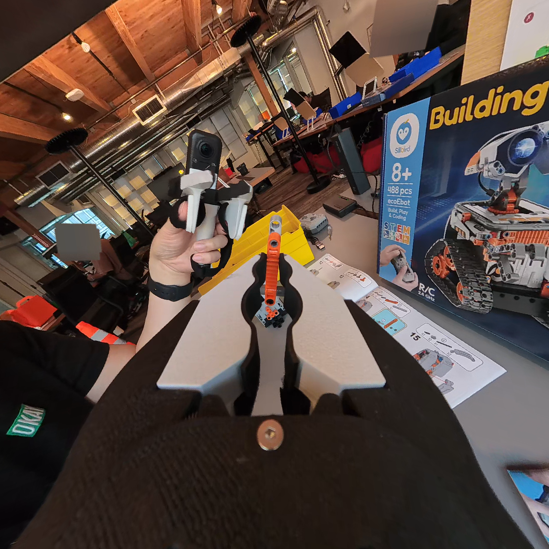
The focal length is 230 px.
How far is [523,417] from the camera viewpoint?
0.193 metres

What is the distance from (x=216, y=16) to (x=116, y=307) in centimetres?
634.7

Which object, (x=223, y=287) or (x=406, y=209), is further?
(x=406, y=209)

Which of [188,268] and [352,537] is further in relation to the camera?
[188,268]

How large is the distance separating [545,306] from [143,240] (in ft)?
16.952

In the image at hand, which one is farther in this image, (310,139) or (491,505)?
(310,139)

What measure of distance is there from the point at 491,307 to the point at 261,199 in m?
4.948

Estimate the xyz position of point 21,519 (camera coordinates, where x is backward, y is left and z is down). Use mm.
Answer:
(-230, 253, 244)

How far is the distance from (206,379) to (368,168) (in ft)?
10.397

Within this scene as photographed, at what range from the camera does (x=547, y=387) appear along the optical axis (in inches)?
7.80

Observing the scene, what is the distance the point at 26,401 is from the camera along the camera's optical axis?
0.272 m

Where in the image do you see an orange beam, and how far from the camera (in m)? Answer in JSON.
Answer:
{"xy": [272, 267], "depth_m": 0.141}

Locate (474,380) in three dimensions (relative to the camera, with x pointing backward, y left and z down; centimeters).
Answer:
(-22.7, -19.7, 10.4)

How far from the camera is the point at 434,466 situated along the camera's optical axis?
45 millimetres

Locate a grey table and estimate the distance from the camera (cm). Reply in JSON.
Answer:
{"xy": [490, 431], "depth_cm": 19.7}

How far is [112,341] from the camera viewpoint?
1.465 m

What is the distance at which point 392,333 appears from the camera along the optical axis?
1.004ft

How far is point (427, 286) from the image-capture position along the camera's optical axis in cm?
28.8

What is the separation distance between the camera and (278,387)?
34.0 centimetres

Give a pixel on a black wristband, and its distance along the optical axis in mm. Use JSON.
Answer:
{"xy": [170, 289], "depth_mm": 353}
